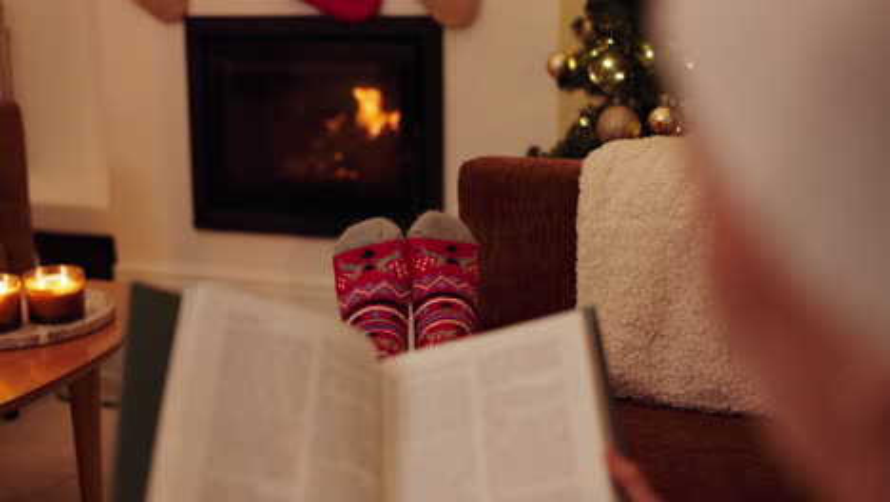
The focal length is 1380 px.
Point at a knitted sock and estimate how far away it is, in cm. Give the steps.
Location: (373, 282)
Endpoints: (364, 221), (386, 356)
Span in the image = √((386 − 364)² + (356 − 221)²) = 137 px
Physical span ≈ 21.5 cm
Distance = focal length × physical span ÷ span in the image = 1380 × 21.5 ÷ 137 = 216.6 cm
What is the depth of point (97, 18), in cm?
379.9
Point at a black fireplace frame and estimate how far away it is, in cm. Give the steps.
Location: (328, 33)
Endpoints: (191, 130), (442, 115)
Span in the image = √((442 − 191)² + (130 − 115)²) = 251 px
Physical span ≈ 66.5 cm
Distance = focal length × physical span ÷ span in the image = 1380 × 66.5 ÷ 251 = 365.6 cm
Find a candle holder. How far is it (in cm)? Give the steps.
Location: (56, 293)
Endpoints: (25, 295), (82, 291)
Span in the image = √((82 − 25)² + (295 − 291)²) = 57 px
Physical span ≈ 9.1 cm
Distance = focal length × physical span ÷ span in the image = 1380 × 9.1 ÷ 57 = 220.3 cm
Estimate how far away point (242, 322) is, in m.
1.496
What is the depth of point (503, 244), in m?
2.156
